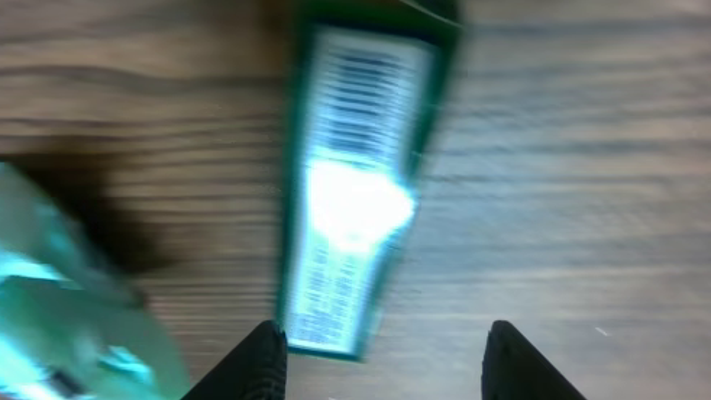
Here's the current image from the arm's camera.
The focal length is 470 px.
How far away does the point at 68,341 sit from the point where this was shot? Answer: 11.7 centimetres
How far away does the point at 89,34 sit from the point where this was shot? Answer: 10.8 centimetres
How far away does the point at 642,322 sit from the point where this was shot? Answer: 15.4 centimetres
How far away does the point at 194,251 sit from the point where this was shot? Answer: 15.3 centimetres
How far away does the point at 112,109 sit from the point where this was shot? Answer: 12.1 centimetres
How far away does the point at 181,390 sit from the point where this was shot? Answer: 14.2 centimetres
